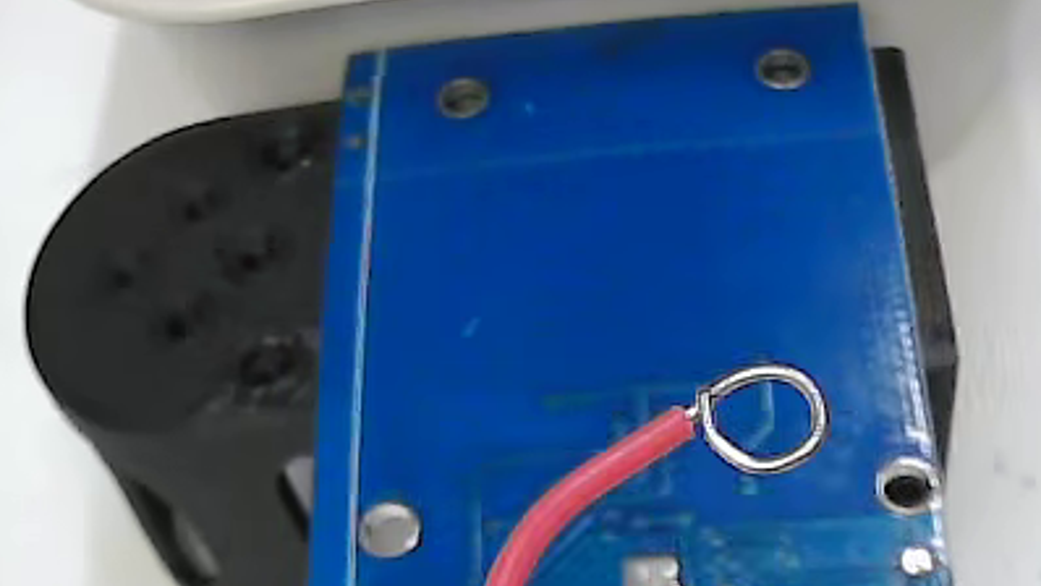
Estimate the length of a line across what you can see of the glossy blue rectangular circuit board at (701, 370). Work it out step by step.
Actual size ≈ 8.7 cm
Endpoints: (320, 404), (916, 352)
Size in pixels = sqrt((916 - 320)^2 + (404 - 352)^2) = 598 px
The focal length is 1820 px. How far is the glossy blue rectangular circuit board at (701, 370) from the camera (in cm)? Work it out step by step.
Depth = focal length * actual size / size in pixels = 1820 * 8.7 / 598 = 26.5 cm
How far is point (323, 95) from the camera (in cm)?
30.7
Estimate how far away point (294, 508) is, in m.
0.28
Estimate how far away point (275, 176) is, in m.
0.28
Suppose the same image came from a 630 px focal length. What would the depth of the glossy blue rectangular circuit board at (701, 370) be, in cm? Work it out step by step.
Depth = focal length * actual size / size in pixels = 630 * 8.7 / 598 = 9.2 cm
